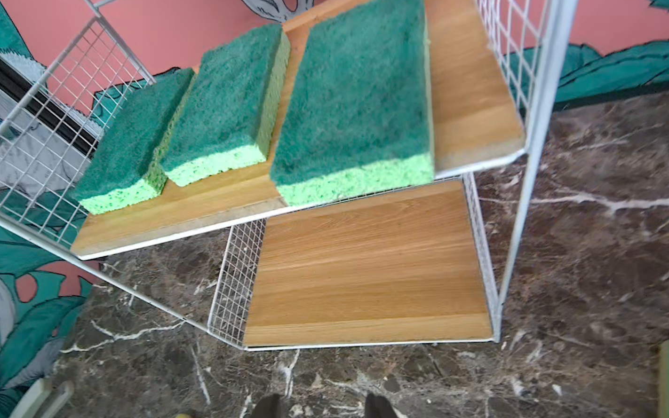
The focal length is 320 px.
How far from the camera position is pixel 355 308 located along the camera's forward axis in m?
0.371

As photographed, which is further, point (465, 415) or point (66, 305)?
point (66, 305)

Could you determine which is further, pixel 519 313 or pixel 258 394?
pixel 258 394

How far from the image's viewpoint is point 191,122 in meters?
0.206

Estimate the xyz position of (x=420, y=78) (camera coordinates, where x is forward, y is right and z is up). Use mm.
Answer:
(141, 36, 51)

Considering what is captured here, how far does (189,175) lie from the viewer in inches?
7.82

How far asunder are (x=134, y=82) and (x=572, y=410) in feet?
2.341

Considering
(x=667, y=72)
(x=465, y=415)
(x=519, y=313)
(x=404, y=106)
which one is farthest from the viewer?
(x=667, y=72)

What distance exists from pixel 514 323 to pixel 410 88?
281mm

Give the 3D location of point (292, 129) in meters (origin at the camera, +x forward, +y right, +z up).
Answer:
(0.156, -0.021, 0.035)

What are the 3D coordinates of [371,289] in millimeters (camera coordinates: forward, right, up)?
(377, 44, -91)

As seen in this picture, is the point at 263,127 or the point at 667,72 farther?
the point at 667,72

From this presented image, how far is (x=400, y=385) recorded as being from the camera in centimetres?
32.2

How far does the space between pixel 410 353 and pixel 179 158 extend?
11.31 inches

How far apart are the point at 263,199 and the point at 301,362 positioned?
0.271 m

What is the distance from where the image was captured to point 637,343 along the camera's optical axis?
28.1 centimetres

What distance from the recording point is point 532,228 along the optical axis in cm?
36.7

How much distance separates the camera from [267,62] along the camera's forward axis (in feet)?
0.690

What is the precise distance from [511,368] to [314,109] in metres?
0.294

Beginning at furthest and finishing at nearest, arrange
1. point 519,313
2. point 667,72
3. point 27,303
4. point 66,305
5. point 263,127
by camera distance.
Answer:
point 66,305 → point 27,303 → point 667,72 → point 519,313 → point 263,127

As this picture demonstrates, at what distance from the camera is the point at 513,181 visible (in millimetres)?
408

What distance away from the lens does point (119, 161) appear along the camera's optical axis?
21.6 centimetres

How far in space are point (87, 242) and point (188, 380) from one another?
0.274 metres
